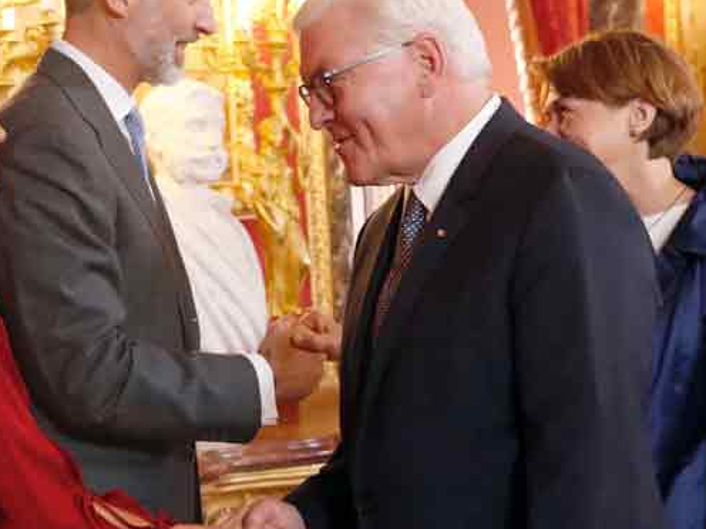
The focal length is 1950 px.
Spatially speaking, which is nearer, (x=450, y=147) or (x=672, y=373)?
(x=450, y=147)

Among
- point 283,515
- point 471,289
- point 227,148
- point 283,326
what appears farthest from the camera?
point 227,148

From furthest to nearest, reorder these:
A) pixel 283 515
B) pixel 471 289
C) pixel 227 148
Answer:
1. pixel 227 148
2. pixel 283 515
3. pixel 471 289

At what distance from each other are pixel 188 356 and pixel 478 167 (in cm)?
70

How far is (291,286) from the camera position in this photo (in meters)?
6.25

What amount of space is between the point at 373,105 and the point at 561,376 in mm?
436

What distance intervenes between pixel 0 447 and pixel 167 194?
8.89ft

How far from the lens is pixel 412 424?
233cm

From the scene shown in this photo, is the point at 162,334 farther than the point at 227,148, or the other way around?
the point at 227,148

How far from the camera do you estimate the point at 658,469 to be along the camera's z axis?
10.9 feet

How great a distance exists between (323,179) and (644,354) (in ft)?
14.9

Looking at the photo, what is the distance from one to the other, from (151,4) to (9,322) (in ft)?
1.83

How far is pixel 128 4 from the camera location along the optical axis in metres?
2.99

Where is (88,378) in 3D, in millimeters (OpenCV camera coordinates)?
(-374, 162, 2747)

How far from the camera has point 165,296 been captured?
2968mm

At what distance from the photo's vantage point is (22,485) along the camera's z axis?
2391mm

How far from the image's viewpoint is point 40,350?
108 inches

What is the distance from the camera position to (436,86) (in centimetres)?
242

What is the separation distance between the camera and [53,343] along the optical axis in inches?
108

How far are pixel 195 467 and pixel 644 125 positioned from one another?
1.05 m

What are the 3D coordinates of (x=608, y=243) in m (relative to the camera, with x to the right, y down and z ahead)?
(0.29, -0.02, 2.27)

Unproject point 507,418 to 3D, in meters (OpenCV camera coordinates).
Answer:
(0.18, 0.18, 2.29)

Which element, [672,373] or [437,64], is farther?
[672,373]
